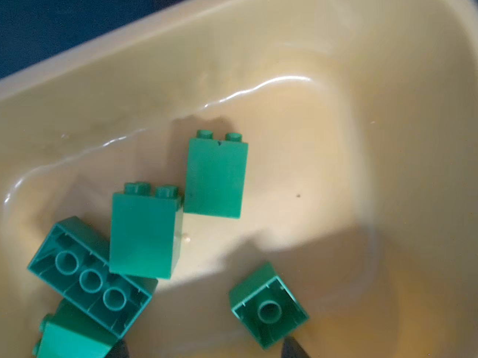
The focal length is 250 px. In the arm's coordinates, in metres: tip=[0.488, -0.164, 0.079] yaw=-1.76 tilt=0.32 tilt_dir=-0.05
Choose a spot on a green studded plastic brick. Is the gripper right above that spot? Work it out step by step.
Green studded plastic brick: at (265, 307)
Spot straight below the gripper: (205, 277)
Gap right in the image ≈ 0.035 m
Gap up in the image ≈ -0.013 m
Image right, in the arm's axes = (cos(yaw), sin(yaw)) = (cos(-1.76), sin(-1.76)) = (-0.188, -0.982)
Image up, in the arm's axes = (-sin(yaw), cos(yaw)) = (0.982, -0.188)
Move = gap right × image right + gap up × image up = 0.035 × (-0.188, -0.982) + (-0.013) × (0.982, -0.188) = (-0.019, -0.032) m
New position = tip + move = (0.488, -0.164) + (-0.019, -0.032) = (0.469, -0.196) m
Length of the move = √((-0.019)² + (-0.032)²) = 0.037 m
Lined up (within 0.02 m)? 0.037 ≥ 0.02, so no
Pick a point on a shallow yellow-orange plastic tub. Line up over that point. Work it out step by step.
Shallow yellow-orange plastic tub: at (344, 63)
Spot straight below the gripper: (205, 277)
Gap right in the image ≈ 0.066 m
Gap up in the image ≈ 0.109 m
Image right, in the arm's axes = (cos(yaw), sin(yaw)) = (cos(-1.76), sin(-1.76)) = (-0.188, -0.982)
Image up, in the arm's axes = (-sin(yaw), cos(yaw)) = (0.982, -0.188)
Move = gap right × image right + gap up × image up = 0.066 × (-0.188, -0.982) + 0.109 × (0.982, -0.188) = (0.095, -0.085) m
New position = tip + move = (0.488, -0.164) + (0.095, -0.085) = (0.583, -0.249) m
Length of the move = √(0.095² + (-0.085)²) = 0.127 m
Lined up before the move (within 0.02 m)? 0.127 ≥ 0.02, so no
